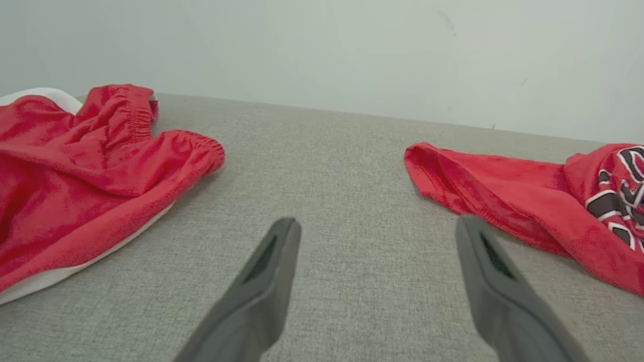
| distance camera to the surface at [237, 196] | 287 mm |
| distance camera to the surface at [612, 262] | 223 mm |
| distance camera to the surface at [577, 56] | 632 mm |
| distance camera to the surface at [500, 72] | 664 mm |
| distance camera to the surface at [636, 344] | 196 mm |
